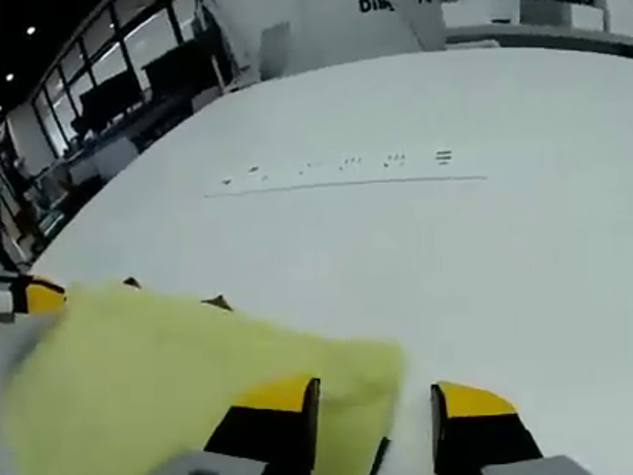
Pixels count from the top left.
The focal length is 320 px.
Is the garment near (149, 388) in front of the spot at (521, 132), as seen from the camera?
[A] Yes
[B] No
A
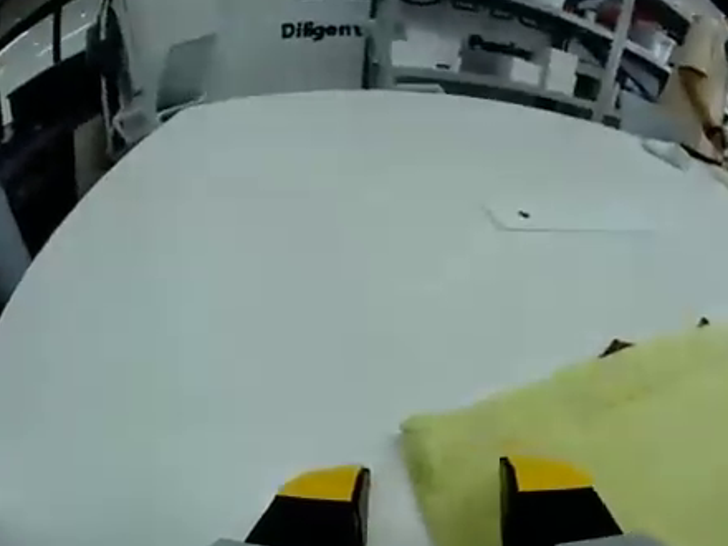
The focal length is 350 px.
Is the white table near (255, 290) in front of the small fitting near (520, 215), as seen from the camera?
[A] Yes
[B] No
A
